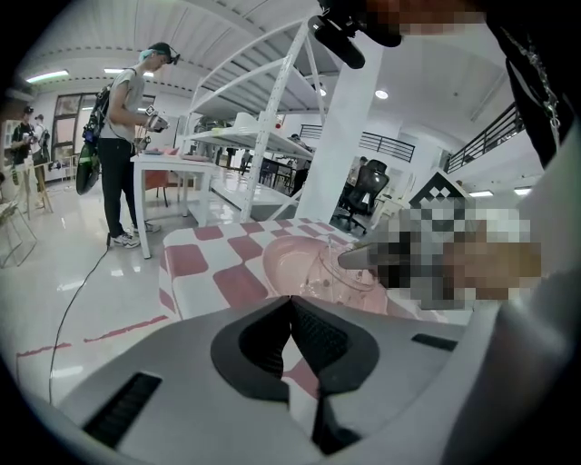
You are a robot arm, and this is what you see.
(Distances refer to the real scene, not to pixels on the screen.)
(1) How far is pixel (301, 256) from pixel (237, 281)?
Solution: 163 mm
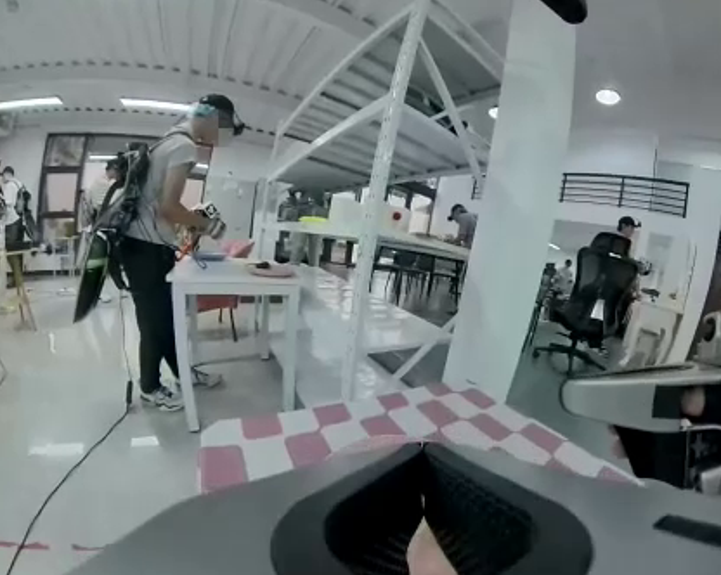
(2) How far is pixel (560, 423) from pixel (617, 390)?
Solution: 1486 mm
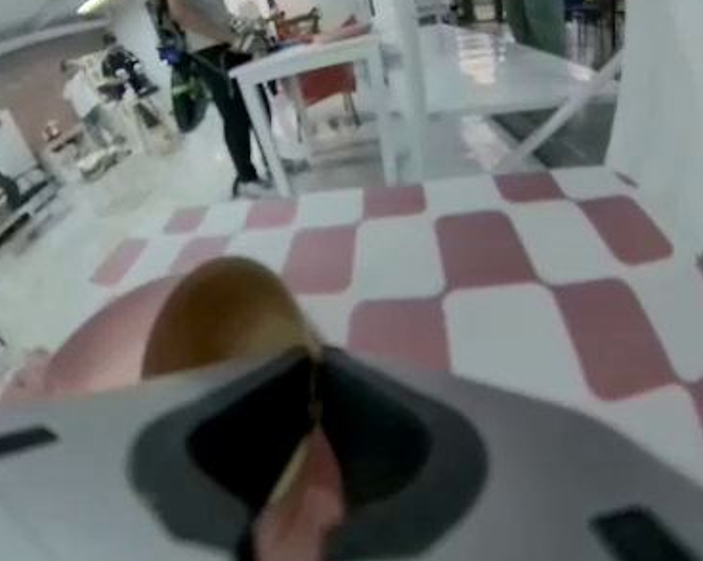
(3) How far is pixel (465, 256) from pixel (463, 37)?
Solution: 1584 mm
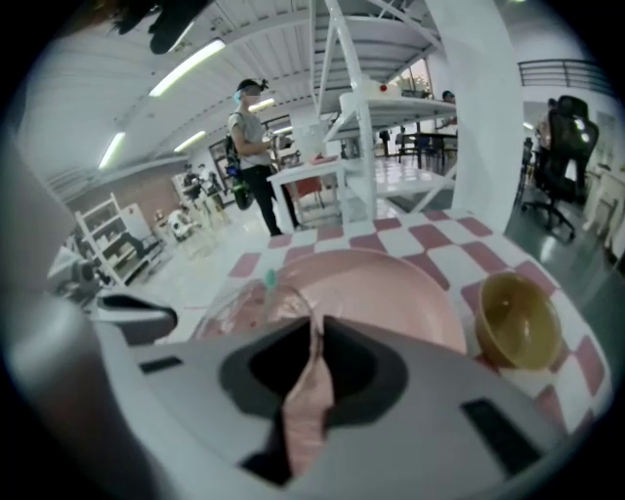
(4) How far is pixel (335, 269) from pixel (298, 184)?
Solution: 2000 mm
